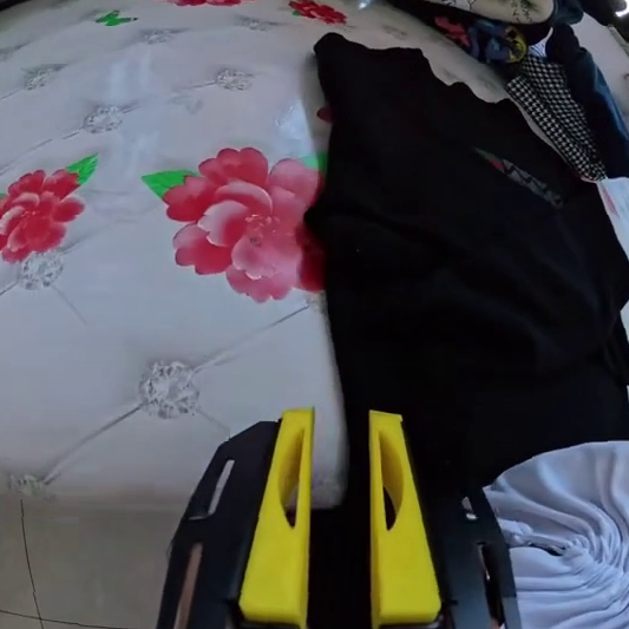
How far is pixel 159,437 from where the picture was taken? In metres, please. Roughly 0.175 metres from the viewpoint.
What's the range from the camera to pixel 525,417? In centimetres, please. It's 26.4 centimetres away.
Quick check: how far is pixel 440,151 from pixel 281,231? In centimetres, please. It's about 21.3 centimetres.
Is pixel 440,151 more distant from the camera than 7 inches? Yes.
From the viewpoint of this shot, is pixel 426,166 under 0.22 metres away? No.
